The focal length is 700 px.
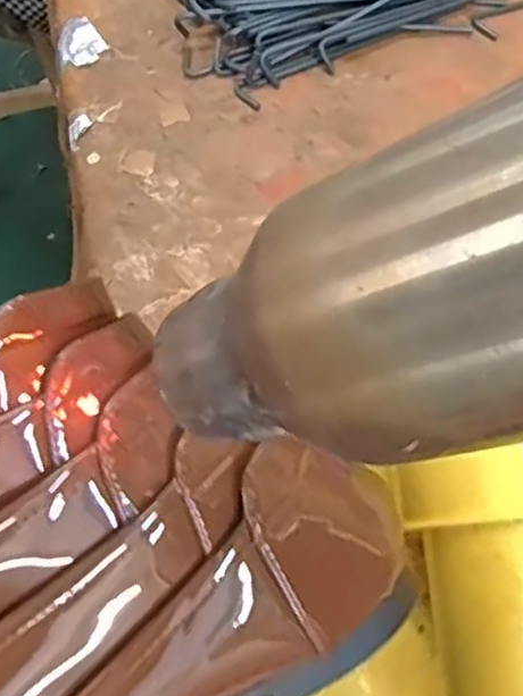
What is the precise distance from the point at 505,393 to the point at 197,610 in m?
0.13

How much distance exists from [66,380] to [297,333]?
0.11 m

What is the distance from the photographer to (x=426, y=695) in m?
0.36

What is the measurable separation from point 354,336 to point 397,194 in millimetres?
27

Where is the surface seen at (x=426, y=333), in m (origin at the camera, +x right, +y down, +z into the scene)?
(0.028, -0.003, 0.122)

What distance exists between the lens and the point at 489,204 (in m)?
0.11

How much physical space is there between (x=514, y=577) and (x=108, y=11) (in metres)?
0.52

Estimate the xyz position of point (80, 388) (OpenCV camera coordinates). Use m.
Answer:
(-0.055, 0.011, 0.218)

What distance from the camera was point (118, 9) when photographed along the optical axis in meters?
0.56

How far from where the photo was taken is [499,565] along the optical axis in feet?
0.91

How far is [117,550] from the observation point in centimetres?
21.4

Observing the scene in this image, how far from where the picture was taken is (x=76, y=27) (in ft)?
1.82

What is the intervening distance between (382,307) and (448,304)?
0.037 ft

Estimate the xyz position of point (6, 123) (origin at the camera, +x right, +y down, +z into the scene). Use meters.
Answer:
(-0.493, -0.434, 1.281)

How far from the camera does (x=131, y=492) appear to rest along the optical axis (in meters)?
0.22

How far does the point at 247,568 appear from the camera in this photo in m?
0.22

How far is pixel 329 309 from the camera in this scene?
5.02 inches
